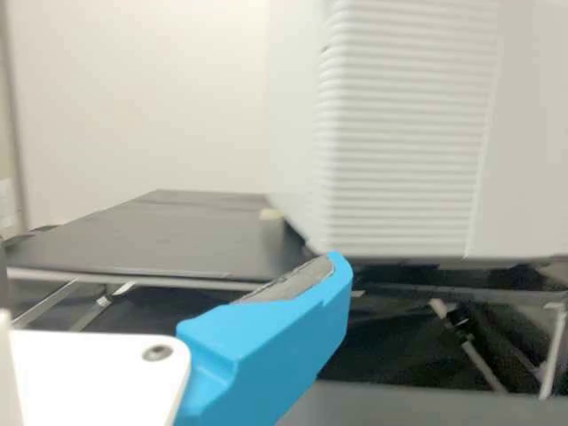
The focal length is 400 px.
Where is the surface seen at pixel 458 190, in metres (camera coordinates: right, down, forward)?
(0.135, -0.017, 0.312)

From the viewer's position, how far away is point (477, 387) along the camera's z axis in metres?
0.487

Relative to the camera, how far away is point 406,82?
0.957ft

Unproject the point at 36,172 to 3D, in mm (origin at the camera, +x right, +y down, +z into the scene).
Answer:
(-616, -99, 1004)

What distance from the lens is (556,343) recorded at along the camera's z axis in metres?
0.394

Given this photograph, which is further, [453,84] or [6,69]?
[6,69]

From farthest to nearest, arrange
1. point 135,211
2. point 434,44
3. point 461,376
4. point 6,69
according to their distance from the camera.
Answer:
point 6,69, point 135,211, point 461,376, point 434,44

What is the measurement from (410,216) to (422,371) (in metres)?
0.291

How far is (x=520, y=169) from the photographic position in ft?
1.018

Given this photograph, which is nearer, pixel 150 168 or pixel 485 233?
pixel 485 233

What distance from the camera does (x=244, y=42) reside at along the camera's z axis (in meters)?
0.919

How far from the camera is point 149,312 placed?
676mm

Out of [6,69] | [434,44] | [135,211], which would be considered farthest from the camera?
[6,69]

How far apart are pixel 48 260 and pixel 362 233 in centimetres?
31.8

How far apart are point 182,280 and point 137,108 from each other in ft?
2.308

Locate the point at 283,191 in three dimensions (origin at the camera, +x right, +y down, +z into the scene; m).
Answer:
(0.000, -0.025, 0.476)

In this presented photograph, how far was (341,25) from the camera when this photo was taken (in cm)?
28.8

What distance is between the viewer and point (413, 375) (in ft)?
1.641

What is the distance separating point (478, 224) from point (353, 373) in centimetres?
27.3

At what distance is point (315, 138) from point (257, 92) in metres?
0.667

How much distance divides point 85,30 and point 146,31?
0.145 m

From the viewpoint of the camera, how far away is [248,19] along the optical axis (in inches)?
35.77

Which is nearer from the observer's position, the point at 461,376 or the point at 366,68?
the point at 366,68
